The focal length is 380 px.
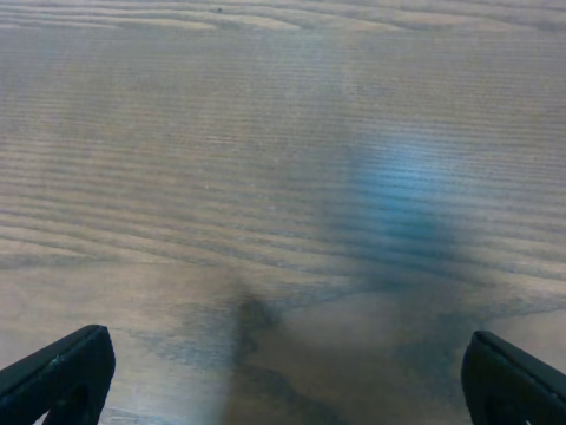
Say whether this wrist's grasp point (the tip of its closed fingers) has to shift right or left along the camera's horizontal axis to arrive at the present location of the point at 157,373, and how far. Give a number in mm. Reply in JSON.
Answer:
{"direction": "left", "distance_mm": 56}

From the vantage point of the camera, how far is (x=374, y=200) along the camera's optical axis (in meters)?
0.203

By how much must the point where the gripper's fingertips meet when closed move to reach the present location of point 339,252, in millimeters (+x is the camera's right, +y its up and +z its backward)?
(28, 14, -95)

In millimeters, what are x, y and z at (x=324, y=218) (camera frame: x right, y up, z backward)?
(22, -3, -200)

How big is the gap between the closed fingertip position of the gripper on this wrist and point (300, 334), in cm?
8.2

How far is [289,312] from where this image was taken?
17.9 cm

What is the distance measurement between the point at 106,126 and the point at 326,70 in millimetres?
145

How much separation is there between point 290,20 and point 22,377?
0.900 feet

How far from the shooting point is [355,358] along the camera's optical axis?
167 mm

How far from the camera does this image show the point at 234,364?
0.170m

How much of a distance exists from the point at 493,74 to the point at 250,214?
0.176 meters

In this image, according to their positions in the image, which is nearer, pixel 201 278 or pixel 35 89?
pixel 201 278

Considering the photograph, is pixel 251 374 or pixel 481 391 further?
pixel 251 374

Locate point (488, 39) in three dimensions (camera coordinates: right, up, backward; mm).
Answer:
(137, 115, -253)

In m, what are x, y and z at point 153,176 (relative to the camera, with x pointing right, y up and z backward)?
(-0.074, 0.021, -0.221)

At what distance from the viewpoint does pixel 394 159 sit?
0.213m

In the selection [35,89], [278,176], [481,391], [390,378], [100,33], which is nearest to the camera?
[481,391]

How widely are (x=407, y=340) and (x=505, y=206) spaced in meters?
0.088

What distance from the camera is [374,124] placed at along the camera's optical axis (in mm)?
226

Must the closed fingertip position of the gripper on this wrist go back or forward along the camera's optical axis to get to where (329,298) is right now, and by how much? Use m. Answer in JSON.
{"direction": "forward", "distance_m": 0.085}

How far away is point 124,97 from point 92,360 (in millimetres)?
208

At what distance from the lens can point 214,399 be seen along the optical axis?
0.164 m

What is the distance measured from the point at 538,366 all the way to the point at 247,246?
141 millimetres

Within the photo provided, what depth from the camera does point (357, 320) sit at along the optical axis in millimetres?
174

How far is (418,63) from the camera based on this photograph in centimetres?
24.7

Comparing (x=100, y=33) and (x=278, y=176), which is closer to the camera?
(x=278, y=176)

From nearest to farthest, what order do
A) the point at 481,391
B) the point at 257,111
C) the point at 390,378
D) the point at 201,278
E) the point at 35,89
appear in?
the point at 481,391 → the point at 390,378 → the point at 201,278 → the point at 257,111 → the point at 35,89
